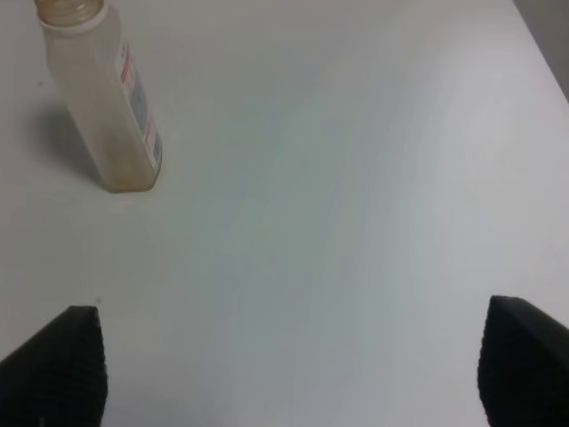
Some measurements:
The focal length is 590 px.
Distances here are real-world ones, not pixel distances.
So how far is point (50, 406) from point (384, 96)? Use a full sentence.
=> Between point (50, 406) and point (384, 96), the distance is 40.3cm.
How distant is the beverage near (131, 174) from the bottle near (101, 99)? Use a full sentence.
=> The actual distance between the bottle near (101, 99) and the beverage near (131, 174) is close to 6.7cm.
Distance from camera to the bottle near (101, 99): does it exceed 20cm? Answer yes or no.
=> Yes
